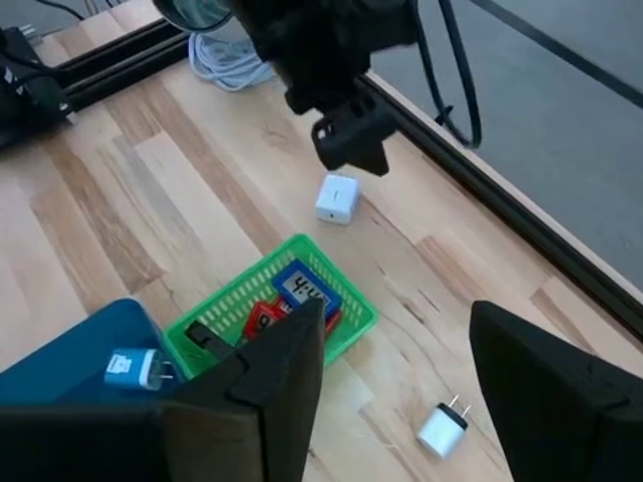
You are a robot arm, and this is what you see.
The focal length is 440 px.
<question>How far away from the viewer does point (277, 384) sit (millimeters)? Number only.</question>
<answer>66</answer>
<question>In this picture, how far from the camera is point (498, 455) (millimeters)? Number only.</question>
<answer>356</answer>
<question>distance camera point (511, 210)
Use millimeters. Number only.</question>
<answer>457</answer>
